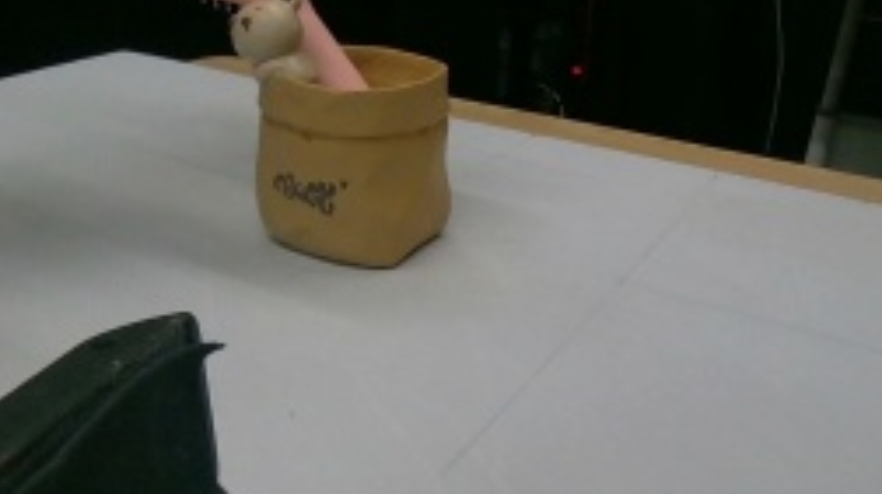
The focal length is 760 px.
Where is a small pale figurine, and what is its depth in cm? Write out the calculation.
Location: (267, 29)
Endpoints: (264, 1), (277, 70)
Size in pixels = √((277 − 264)² + (70 − 1)²) = 70 px
True size ≈ 2.5 cm
Distance from the camera = focal length × true size ÷ size in pixels = 760 × 2.5 ÷ 70 = 27.1 cm
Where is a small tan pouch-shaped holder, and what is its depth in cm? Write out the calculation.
Location: (355, 180)
Endpoints: (260, 155), (442, 155)
Size in pixels = 442 − 260 = 182 px
True size ≈ 7.5 cm
Distance from the camera = focal length × true size ÷ size in pixels = 760 × 7.5 ÷ 182 = 31.3 cm
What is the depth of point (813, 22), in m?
1.553
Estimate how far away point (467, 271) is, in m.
0.325
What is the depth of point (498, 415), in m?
0.243
